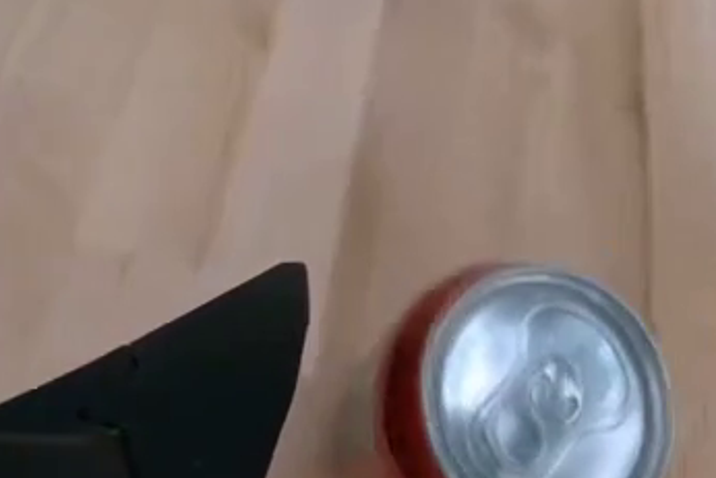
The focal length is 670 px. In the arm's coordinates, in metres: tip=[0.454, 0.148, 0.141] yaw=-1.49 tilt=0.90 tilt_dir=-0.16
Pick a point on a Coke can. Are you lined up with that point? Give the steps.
Coke can: pixel (516, 414)
Going straight down, the gripper lands at: (469, 331)
Error right in the picture ≈ 0.010 m
Error up in the picture ≈ -0.015 m
Picture right, in the arm's axes = (cos(yaw), sin(yaw)) = (cos(-1.49), sin(-1.49)) = (0.081, -0.997)
Picture up, in the arm's axes = (-sin(yaw), cos(yaw)) = (0.997, 0.081)
Move = error right · picture right + error up · picture up = 0.010 · (0.081, -0.997) + (-0.015) · (0.997, 0.081) = (-0.014, -0.011) m
New position = tip + move = (0.454, 0.148) + (-0.014, -0.011) = (0.440, 0.137) m
Distance to move = √((-0.014)² + (-0.011)²) = 0.018 m
Lined up (within 0.02 m)? 0.018 < 0.02, so yes
